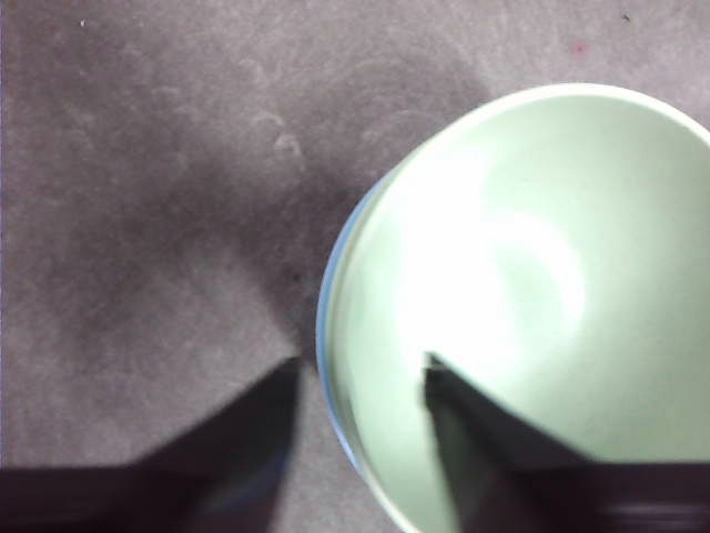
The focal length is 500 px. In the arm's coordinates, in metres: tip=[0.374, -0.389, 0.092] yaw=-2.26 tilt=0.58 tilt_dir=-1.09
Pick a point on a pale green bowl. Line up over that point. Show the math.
Pale green bowl: at (534, 249)
Spot straight below the gripper: (345, 366)
Error right in the picture ≈ 0.081 m
Error up in the picture ≈ 0.045 m
Picture right, in the arm's axes = (cos(yaw), sin(yaw)) = (cos(-2.26), sin(-2.26)) = (-0.636, -0.772)
Picture up, in the arm's axes = (-sin(yaw), cos(yaw)) = (0.772, -0.636)
Move = error right × picture right + error up × picture up = 0.081 × (-0.636, -0.772) + 0.045 × (0.772, -0.636) = (-0.017, -0.091) m
Goal = tip + move = (0.374, -0.389) + (-0.017, -0.091) = (0.357, -0.480) m
Distance to move = √((-0.017)² + (-0.091)²) = 0.093 m
Lined up before moving (within 0.02 m)? 0.093 ≥ 0.02, so no
